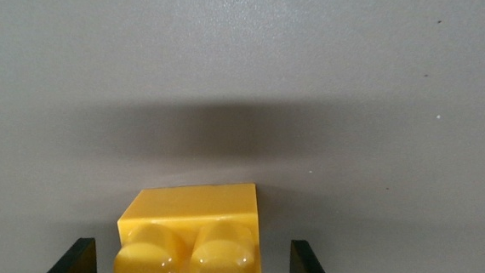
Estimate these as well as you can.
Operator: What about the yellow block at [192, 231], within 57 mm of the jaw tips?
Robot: yes
